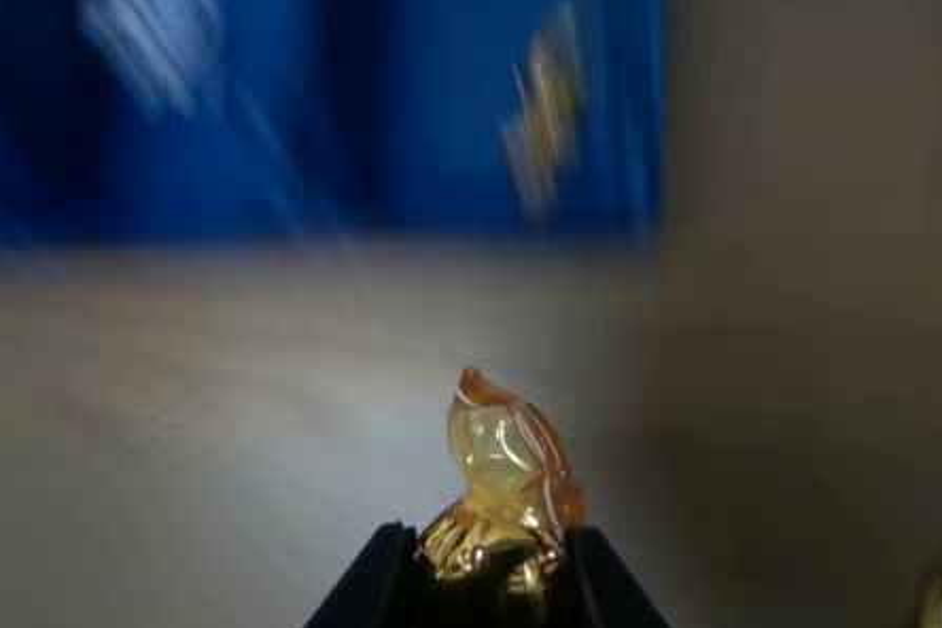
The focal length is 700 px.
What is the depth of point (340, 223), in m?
0.266
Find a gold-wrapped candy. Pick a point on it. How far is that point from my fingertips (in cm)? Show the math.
Where the fingertips would meet: at (505, 530), depth ≈ 9.9 cm
Gold-wrapped candy: at (491, 546), depth ≈ 8.6 cm
Forward = object depth − fingertip depth = 8.6 − 9.9 = -1.3 cm
Right of the fingertips ≈ -0.2 cm
Down from the fingertips ≈ -0.2 cm
Total distance = √(forward² + right² + down²) = √((-1.3)² + (-0.2)² + (-0.2)²) = 1.3 cm
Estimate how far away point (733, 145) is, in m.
0.258
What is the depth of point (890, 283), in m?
0.246
